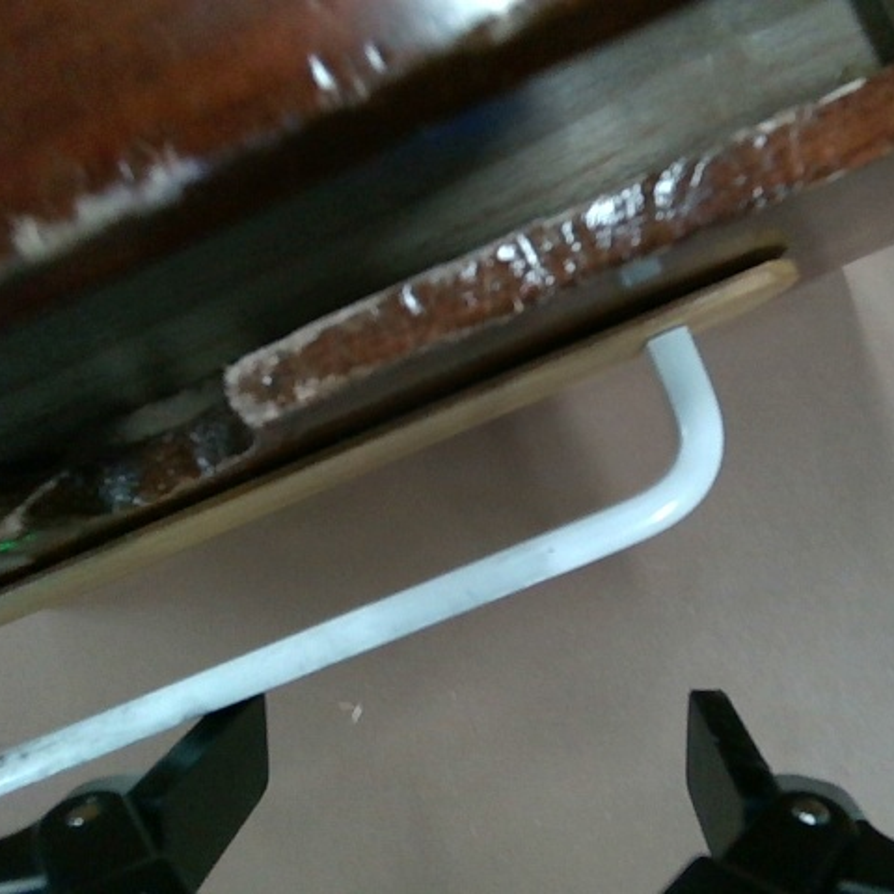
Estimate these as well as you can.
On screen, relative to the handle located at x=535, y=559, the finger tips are lower.
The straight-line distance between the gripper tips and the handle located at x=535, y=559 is 2.5 in.
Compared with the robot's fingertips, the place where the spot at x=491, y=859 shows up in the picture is lower.
